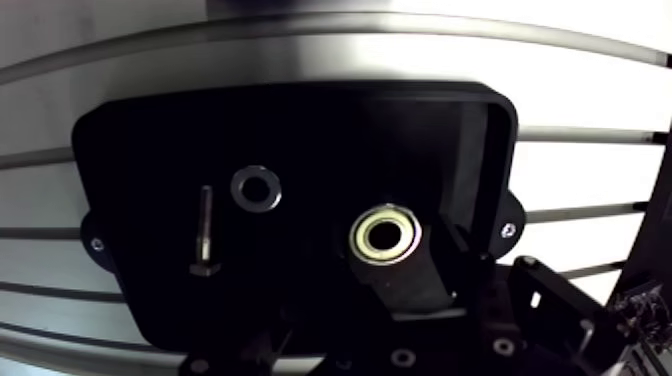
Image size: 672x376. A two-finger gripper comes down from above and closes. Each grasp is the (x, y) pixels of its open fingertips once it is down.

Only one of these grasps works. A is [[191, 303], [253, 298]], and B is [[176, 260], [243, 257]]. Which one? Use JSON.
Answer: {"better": "B", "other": "misses"}

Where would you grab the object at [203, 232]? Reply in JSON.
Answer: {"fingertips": [[203, 278], [206, 167]]}

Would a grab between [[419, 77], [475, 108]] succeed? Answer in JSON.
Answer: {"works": false, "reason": "too_narrow"}

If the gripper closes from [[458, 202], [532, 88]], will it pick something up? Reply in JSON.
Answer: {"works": false, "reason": "slips"}

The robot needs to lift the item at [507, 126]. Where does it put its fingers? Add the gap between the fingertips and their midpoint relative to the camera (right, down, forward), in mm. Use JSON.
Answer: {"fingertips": [[455, 131], [529, 97]], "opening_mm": 41, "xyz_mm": [77, -35, 157]}

